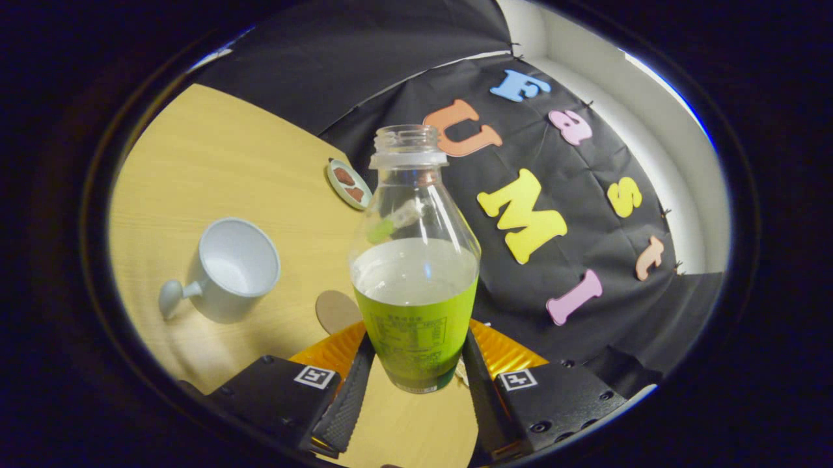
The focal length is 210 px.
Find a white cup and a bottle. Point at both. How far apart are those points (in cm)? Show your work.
White cup: pixel (247, 265), depth ~ 13.5 cm
Bottle: pixel (414, 249), depth ~ 8.3 cm
Offset across the image ~ 15.4 cm
Depth offset = 13.5 - 8.3 = 5.2 cm
Straight-line distance = sqrt(offset across the image**2 + depth offset**2) = sqrt(15.4**2 + 5.2**2) = 16.3 cm
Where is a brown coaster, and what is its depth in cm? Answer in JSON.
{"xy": [336, 309], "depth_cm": 30.9}
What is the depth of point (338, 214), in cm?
53.1
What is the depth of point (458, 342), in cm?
10.5
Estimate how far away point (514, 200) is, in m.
0.727
